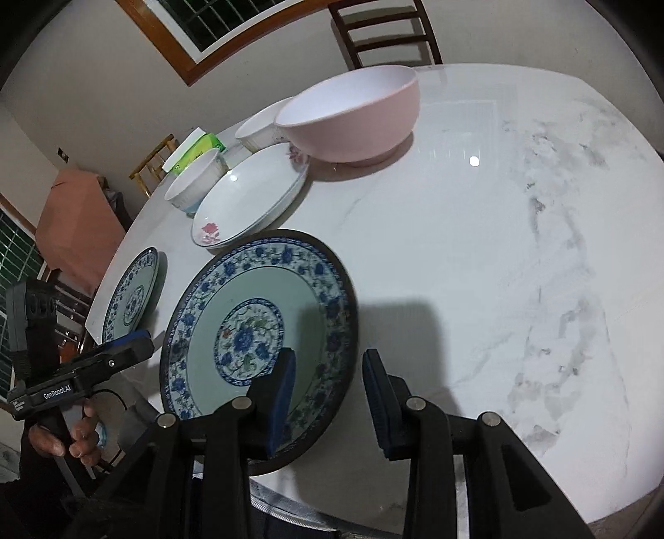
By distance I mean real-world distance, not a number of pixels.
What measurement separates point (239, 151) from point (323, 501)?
55.7 centimetres

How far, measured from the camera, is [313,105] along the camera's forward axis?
245mm

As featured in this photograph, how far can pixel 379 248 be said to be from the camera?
18.8cm

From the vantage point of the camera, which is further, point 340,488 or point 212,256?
point 212,256

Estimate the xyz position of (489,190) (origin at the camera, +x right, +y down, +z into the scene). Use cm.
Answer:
(13.5, -8.0, 17.0)

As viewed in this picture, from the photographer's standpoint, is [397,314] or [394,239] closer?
[397,314]

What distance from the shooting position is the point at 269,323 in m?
0.189

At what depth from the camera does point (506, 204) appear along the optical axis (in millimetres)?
157

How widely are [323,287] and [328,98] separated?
23.8 cm

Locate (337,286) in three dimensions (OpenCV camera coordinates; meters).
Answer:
(0.006, 0.000, 0.163)

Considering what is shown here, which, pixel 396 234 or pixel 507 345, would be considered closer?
pixel 507 345

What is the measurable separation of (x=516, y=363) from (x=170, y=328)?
0.936ft

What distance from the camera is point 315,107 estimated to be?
0.246 meters

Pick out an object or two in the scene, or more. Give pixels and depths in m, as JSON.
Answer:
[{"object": "glossy worktop", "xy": [474, 161], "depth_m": 0.190}]

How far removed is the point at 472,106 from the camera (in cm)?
23.4

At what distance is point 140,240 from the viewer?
0.486 meters

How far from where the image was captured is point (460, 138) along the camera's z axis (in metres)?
0.212

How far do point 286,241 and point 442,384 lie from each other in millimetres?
157
